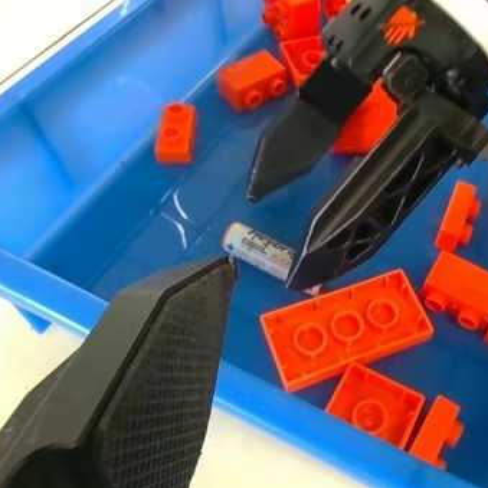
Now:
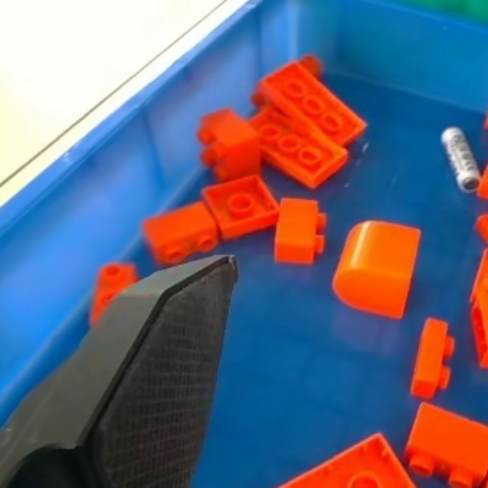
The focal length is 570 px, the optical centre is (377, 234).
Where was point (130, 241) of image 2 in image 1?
[197, 83]
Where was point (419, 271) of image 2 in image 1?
hidden
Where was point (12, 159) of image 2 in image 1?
[88, 4]
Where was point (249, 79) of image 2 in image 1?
out of view
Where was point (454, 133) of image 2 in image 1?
out of view
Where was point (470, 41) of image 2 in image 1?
out of view
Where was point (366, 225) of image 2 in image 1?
hidden
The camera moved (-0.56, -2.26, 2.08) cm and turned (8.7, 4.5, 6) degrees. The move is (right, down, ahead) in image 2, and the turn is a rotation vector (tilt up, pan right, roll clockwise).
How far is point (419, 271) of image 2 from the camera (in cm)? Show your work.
Same point in image 1: hidden, so can't triangulate
Depth by eye ≈ 26.9 cm
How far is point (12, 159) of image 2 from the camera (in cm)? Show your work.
Same point in image 1: (88, 4)
Lens distortion: too large to triangulate
Depth by eye ≈ 28.9 cm
